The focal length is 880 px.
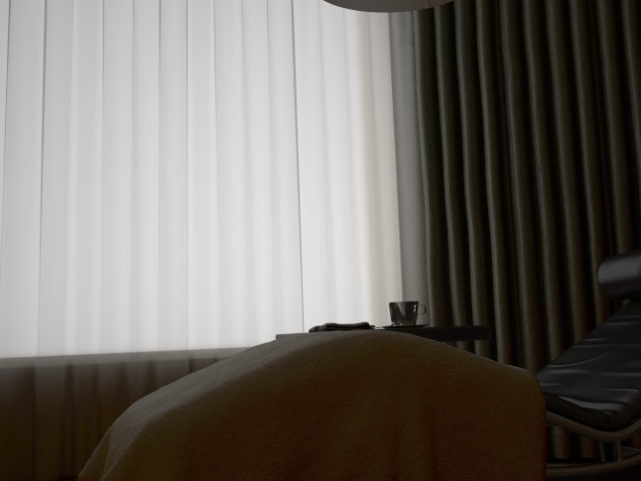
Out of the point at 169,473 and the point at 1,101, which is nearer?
the point at 169,473

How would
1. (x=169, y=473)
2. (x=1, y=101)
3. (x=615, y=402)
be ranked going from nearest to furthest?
1. (x=169, y=473)
2. (x=615, y=402)
3. (x=1, y=101)

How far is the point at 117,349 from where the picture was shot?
3357mm

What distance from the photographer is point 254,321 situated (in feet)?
11.4

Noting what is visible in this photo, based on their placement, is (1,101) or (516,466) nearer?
(516,466)

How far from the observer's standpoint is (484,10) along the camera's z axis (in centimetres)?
354

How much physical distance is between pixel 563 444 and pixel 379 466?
72.7 inches

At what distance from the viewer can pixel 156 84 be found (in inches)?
138

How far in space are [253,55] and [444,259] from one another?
3.81ft

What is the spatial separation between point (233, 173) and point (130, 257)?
0.53 m

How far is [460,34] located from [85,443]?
217 centimetres

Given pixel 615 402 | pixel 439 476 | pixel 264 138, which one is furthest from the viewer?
pixel 264 138

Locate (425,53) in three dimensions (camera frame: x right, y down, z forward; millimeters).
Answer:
(444, -796, 3678)

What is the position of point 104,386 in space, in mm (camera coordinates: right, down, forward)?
(-796, 538, 3304)

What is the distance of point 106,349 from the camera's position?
332 centimetres

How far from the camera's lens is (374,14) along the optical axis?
12.5 feet

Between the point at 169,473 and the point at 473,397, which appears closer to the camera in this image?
the point at 169,473

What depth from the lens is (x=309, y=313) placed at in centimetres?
358

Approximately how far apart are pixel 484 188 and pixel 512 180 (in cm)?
15

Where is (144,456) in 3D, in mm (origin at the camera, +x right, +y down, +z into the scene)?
(-305, 376, 1556)

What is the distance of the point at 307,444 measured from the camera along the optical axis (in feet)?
5.31

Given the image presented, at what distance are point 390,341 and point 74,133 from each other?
2.13 metres

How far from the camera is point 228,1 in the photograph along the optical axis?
3.62 metres
